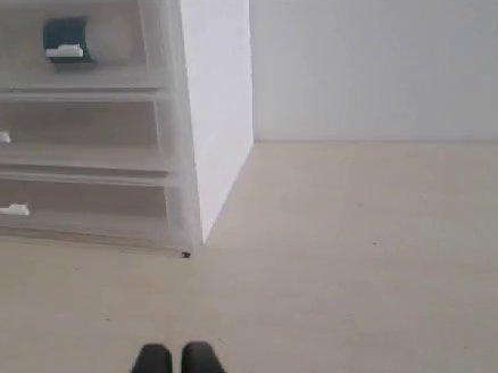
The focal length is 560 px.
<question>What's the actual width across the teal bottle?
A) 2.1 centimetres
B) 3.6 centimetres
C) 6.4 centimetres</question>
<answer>B</answer>
